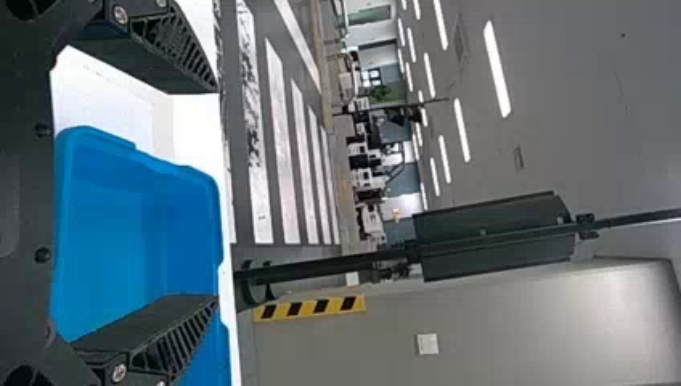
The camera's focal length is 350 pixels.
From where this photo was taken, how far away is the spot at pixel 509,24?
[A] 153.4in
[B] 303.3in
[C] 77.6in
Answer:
[A]
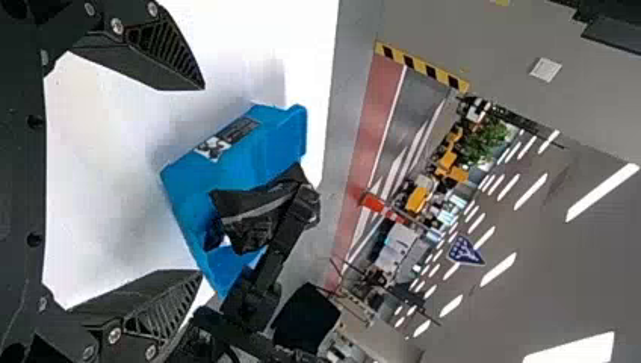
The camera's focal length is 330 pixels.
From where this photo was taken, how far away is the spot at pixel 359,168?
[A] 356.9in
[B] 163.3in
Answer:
[B]
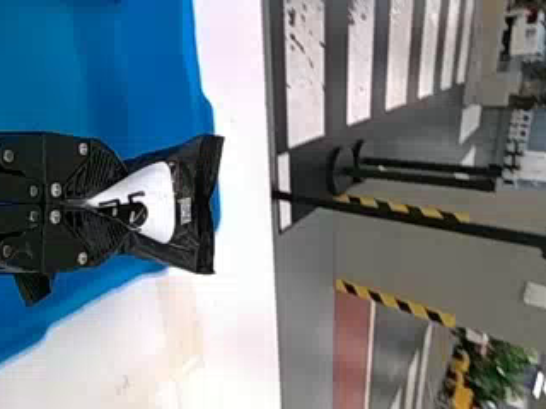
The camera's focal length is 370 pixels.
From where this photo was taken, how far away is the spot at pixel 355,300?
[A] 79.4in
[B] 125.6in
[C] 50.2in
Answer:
[B]
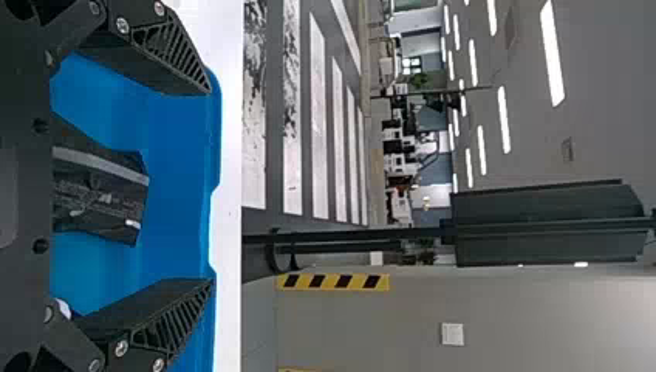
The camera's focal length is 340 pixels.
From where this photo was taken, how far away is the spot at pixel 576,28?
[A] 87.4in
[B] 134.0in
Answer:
[B]
